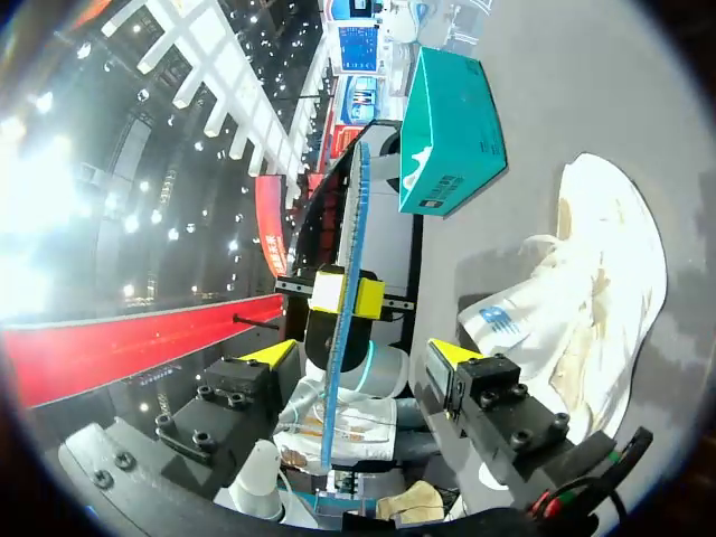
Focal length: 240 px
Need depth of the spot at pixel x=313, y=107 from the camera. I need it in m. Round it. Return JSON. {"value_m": 6.90}
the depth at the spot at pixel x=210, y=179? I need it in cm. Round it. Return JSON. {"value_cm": 485}
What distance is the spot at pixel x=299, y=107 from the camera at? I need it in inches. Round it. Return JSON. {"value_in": 261}
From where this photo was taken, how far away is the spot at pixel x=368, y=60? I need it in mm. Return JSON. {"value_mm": 5360}
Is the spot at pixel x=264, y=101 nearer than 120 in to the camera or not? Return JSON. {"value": false}
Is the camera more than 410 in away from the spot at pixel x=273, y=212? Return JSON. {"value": false}
